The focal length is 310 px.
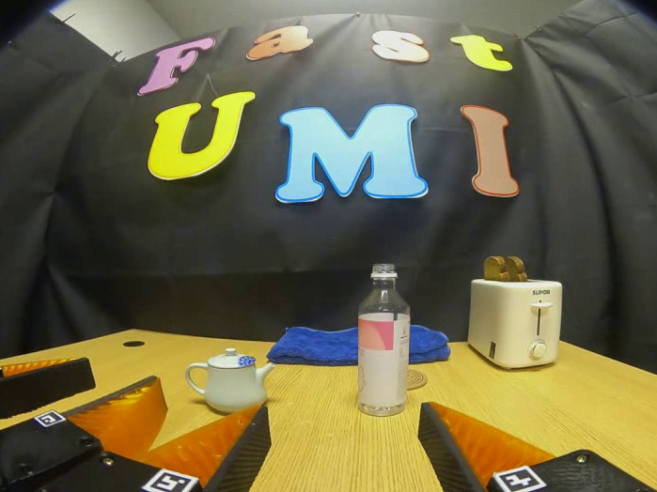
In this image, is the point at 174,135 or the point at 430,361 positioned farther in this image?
the point at 174,135

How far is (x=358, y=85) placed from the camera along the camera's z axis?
29.07 inches

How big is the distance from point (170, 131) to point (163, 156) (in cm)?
9.5

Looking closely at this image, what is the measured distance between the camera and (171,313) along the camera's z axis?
703mm

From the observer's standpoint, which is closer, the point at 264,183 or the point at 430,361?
the point at 430,361

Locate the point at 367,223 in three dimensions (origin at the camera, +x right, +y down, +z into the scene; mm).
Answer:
(90, -58, 678)

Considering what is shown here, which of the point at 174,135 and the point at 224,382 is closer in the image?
the point at 224,382

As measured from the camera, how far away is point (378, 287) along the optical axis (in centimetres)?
32.7

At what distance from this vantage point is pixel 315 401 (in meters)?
0.34

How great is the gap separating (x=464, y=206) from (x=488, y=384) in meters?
0.48

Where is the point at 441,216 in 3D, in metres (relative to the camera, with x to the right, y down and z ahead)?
(0.266, -0.085, 0.672)

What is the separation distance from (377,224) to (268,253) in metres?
0.26

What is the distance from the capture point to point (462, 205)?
674 millimetres

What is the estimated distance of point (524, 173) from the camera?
67.9cm

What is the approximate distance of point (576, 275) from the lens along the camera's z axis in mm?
629

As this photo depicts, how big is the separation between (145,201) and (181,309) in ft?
1.18

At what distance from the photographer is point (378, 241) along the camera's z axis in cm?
67.3

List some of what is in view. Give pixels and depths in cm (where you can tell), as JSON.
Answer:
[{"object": "white toaster", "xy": [515, 321], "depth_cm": 39.6}, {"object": "folded blue towel", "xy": [325, 345], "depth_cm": 54.7}, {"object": "round coaster", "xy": [415, 377], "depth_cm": 40.7}, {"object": "clear water bottle", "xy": [383, 342]}, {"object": "white teapot", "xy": [228, 380], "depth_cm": 29.0}]
